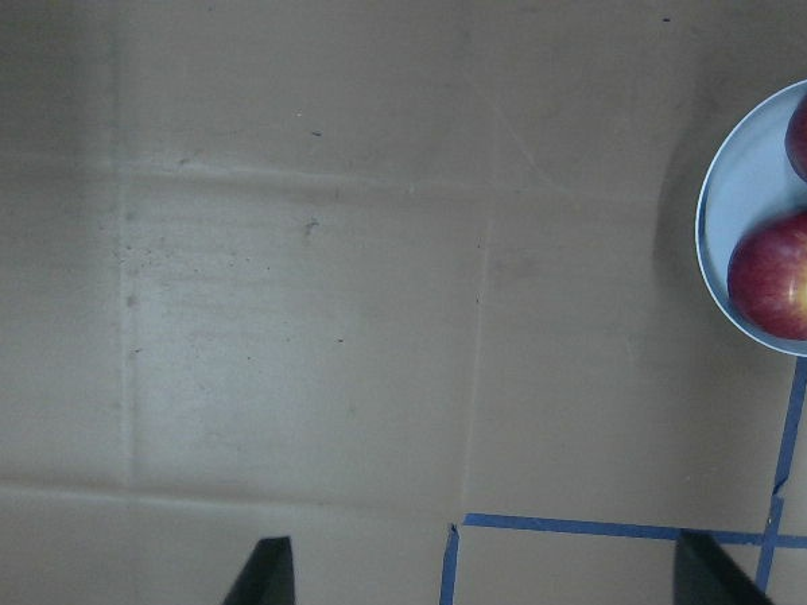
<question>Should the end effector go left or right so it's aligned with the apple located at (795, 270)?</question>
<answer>right</answer>
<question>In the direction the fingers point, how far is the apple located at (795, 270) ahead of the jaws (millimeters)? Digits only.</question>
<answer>211</answer>
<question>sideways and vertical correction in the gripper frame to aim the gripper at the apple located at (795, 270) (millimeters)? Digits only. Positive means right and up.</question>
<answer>196, 68</answer>
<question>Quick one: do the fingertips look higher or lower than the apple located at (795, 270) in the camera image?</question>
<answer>lower</answer>
